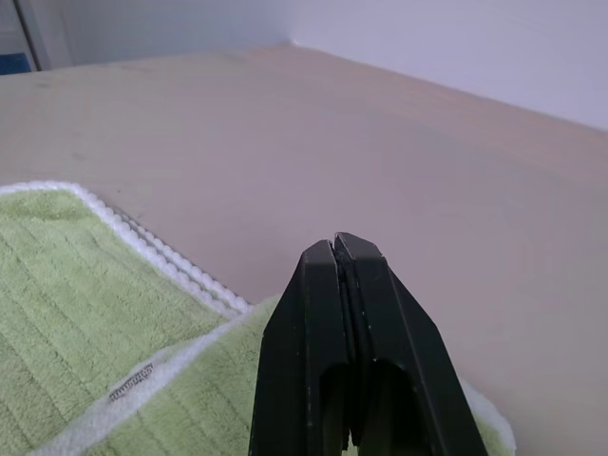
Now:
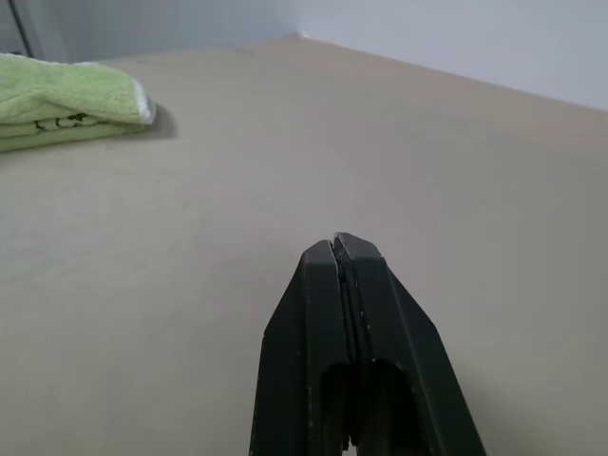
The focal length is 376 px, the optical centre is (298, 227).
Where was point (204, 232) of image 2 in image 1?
[155, 248]
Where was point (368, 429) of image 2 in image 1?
on the gripper
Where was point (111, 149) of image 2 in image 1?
[80, 160]
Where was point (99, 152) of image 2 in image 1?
[67, 162]
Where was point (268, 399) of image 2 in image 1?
on the gripper
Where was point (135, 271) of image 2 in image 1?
[76, 288]
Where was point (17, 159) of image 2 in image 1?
out of view
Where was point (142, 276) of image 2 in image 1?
[83, 295]
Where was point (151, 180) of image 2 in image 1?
[113, 192]
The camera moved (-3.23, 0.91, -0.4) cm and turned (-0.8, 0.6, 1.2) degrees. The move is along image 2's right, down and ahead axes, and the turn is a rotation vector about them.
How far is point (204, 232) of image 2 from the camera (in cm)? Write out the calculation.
Same point in image 1: (155, 248)
Lens distortion: small
Without the rotation = (155, 248) rotated by (0.8, -0.6, -1.2) degrees = (151, 246)
Parallax in x = 151 - 204 = -53 px
Pixels from centre = 151 - 298 = -147 px
Depth = (focal length · move right - pixels from centre · move ahead) / parallax = (376 · (-3.23) - (-147) · (-0.4)) / (-53) = (-1214.48 - 58.8) / (-53) = -1273.28 / (-53) = 24.0 cm
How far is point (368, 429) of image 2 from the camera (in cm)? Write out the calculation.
Same point in image 1: it moves with the camera, so can't triangulate
Depth ≈ 6.4 cm
